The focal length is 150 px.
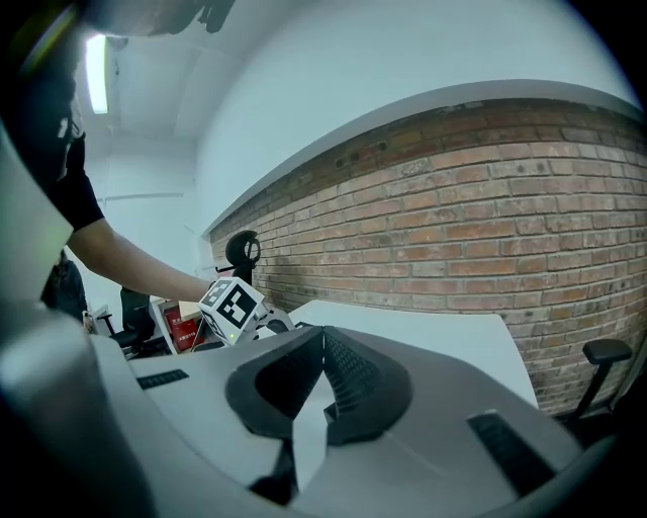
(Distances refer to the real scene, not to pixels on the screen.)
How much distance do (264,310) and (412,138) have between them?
65.2 centimetres

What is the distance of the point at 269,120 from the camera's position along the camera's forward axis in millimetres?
621

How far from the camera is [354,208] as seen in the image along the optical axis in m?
0.585

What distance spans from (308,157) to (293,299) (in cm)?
77.8

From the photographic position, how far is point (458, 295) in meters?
0.398

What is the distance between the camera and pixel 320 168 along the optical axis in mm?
647

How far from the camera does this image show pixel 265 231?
0.989 meters

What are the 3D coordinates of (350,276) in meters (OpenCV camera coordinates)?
(0.113, 0.098, 0.644)

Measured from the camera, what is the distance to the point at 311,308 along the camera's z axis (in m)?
0.689

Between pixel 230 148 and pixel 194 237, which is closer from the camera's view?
pixel 230 148

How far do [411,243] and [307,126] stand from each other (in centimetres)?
57.9

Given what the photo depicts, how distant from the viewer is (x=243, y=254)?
0.693 metres

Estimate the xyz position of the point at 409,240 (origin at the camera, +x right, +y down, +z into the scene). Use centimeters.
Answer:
(29.2, -4.6, 47.8)

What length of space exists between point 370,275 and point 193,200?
2.689 m

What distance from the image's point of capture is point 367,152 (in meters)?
0.509

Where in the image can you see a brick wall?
(485, 243)

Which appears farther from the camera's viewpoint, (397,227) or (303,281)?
(303,281)

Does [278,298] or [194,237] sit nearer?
[278,298]
